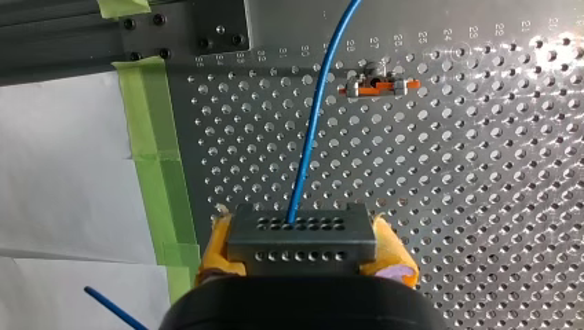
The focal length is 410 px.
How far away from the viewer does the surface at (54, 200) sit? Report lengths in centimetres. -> 45.9 cm.
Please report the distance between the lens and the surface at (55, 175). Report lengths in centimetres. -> 44.8 cm.
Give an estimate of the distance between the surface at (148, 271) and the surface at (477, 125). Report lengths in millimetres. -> 368 mm.
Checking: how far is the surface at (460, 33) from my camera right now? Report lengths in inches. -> 13.5 in.
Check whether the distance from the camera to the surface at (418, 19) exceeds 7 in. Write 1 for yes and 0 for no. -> 1
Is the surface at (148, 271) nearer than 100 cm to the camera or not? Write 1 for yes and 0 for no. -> 1
